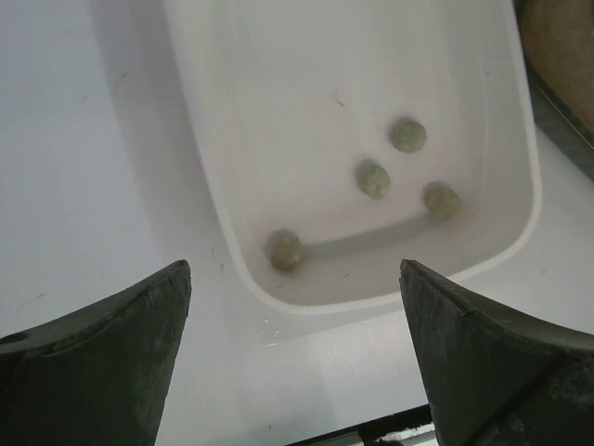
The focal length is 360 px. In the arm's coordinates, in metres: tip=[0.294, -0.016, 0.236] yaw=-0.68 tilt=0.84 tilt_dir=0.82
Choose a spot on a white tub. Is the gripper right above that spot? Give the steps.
White tub: pixel (298, 87)
Spot straight below the gripper: (279, 234)
Offset right in the image ~ 0.021 m
Offset up in the image ~ 0.148 m
Image right, in the arm's axes = (cos(yaw), sin(yaw)) = (cos(-0.68), sin(-0.68)) = (0.778, -0.629)
Image up, in the arm's axes = (-sin(yaw), cos(yaw)) = (0.629, 0.778)
Move = offset right * image right + offset up * image up = 0.021 * (0.778, -0.629) + 0.148 * (0.629, 0.778) = (0.109, 0.102) m
Target = tip + move = (0.294, -0.016) + (0.109, 0.102) = (0.403, 0.086) m
Distance to move = sqrt(0.109**2 + 0.102**2) = 0.149 m
Lined up (within 0.02 m)? 0.149 >= 0.02, so no
